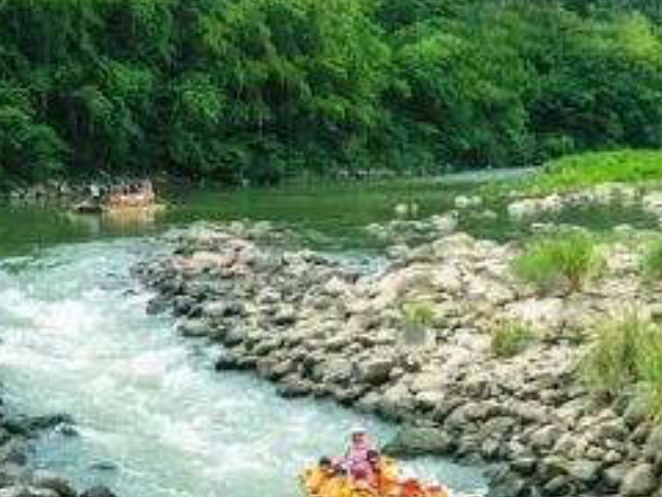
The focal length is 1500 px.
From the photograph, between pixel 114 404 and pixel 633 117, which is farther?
pixel 633 117

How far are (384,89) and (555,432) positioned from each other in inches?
2035

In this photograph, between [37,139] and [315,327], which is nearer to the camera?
[315,327]

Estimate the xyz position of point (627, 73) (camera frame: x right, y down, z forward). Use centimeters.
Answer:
(1536, -906, 7769)

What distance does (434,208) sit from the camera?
1576 inches

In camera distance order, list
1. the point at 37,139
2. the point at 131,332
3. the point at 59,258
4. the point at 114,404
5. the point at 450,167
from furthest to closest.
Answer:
the point at 450,167, the point at 37,139, the point at 59,258, the point at 131,332, the point at 114,404

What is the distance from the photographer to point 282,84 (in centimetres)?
5848

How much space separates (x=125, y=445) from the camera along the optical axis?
16537 millimetres

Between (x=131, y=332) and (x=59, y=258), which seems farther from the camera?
(x=59, y=258)

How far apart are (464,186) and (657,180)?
6610mm

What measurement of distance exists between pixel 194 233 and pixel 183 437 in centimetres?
1459

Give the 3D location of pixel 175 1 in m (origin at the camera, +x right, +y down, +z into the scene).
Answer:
(-5.78, -9.16, 56.00)

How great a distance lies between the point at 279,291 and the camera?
930 inches

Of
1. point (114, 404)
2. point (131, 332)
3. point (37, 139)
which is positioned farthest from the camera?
point (37, 139)

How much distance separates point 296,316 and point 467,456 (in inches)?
245

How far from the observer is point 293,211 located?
132 feet

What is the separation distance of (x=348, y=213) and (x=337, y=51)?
23.7 meters

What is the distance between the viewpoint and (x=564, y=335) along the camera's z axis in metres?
18.2

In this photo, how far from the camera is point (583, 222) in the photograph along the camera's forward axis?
34416 mm

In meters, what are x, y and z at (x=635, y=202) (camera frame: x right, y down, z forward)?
(8.20, -1.22, 40.27)

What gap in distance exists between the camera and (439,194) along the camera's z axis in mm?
46472

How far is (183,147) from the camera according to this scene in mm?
54314

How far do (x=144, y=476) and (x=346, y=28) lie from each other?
48992mm
